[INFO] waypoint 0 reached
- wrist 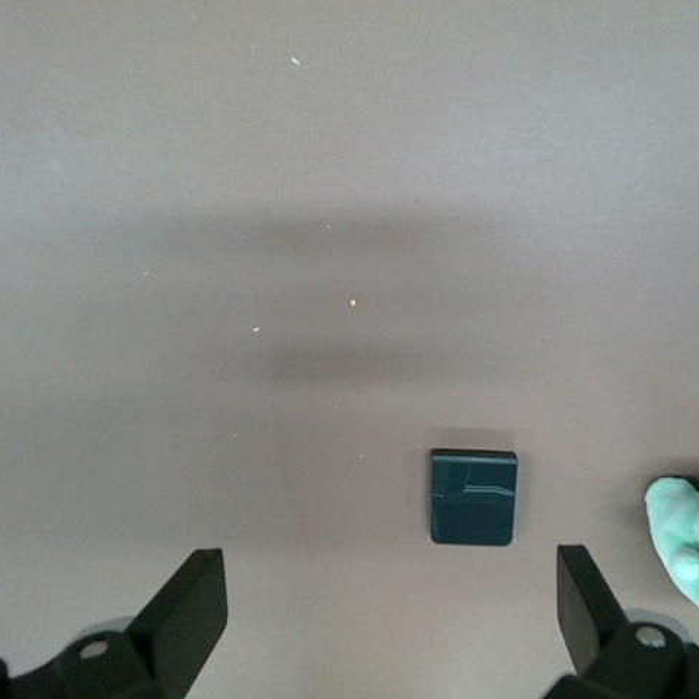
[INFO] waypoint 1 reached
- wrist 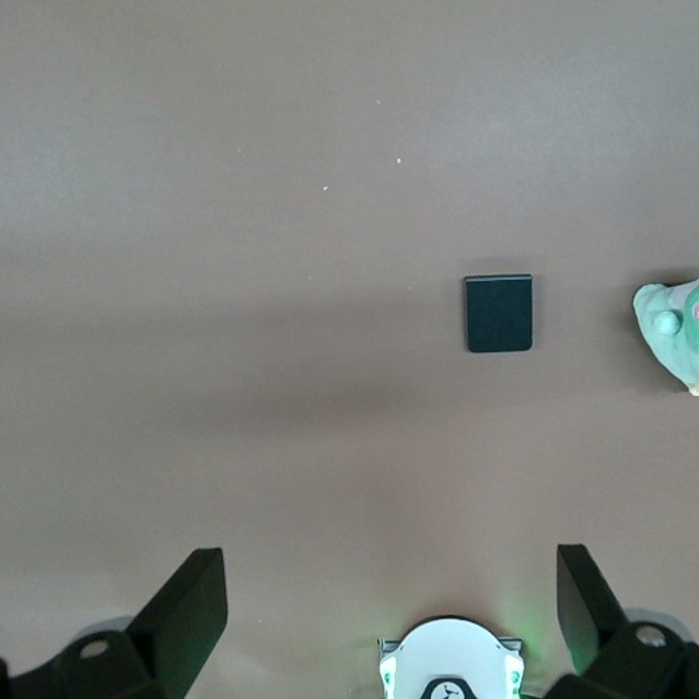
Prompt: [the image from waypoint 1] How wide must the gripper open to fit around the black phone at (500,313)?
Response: 7.2 centimetres

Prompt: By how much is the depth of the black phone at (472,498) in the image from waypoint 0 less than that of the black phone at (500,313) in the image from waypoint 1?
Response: 13.8 centimetres

